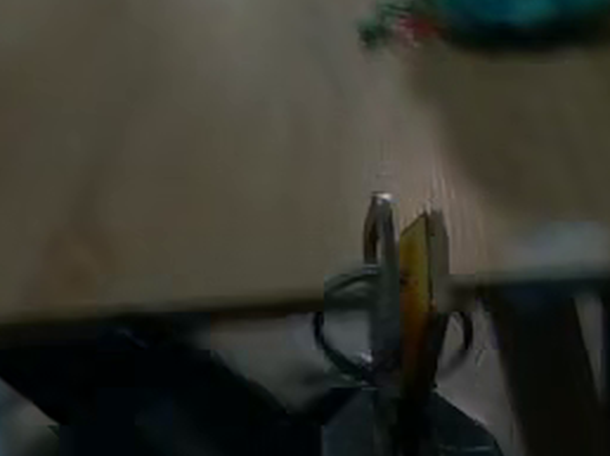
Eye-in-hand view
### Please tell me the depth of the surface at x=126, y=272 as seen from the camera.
The depth is 34.5 centimeters.

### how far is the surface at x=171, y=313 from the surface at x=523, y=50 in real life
~21.1 centimeters

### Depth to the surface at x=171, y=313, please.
It's roughly 32.3 centimeters from the lens.

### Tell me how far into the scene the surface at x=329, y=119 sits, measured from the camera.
About 41.4 centimeters from the camera.

